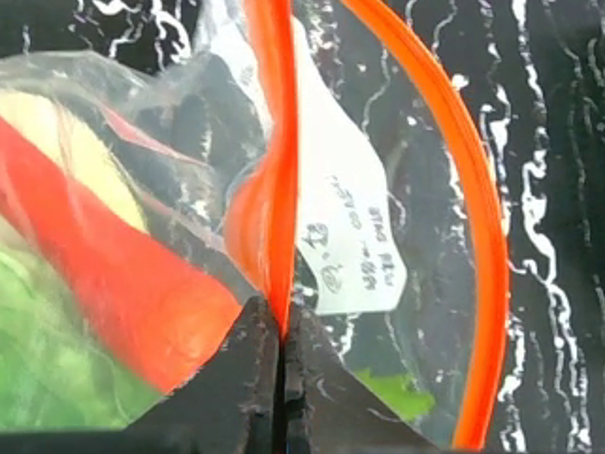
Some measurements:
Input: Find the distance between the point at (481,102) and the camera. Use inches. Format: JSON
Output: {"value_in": 20.6}
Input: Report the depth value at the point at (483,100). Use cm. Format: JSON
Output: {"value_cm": 52.3}
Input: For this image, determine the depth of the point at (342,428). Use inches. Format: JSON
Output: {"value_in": 3.3}
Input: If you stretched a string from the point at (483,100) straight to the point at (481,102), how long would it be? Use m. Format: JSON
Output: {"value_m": 0.003}
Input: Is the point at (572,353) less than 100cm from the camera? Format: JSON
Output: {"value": true}
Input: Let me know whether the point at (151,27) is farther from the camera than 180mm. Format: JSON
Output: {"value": true}
